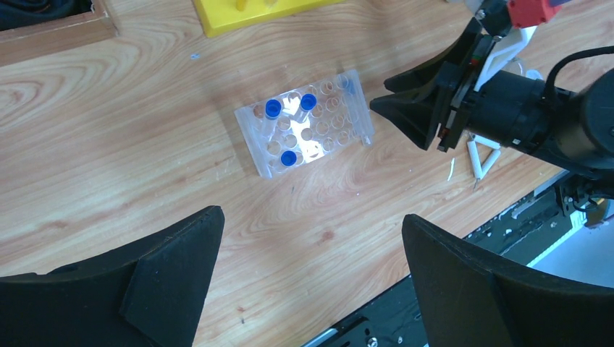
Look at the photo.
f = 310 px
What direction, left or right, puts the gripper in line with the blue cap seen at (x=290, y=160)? left
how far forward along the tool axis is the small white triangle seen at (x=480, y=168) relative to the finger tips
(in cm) 22.3 cm
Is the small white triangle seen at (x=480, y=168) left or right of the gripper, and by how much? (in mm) right: 241 mm
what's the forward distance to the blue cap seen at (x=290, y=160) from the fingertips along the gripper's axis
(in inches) 3.9 in
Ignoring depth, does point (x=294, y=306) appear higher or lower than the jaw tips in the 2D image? lower
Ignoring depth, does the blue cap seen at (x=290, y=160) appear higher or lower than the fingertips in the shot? higher
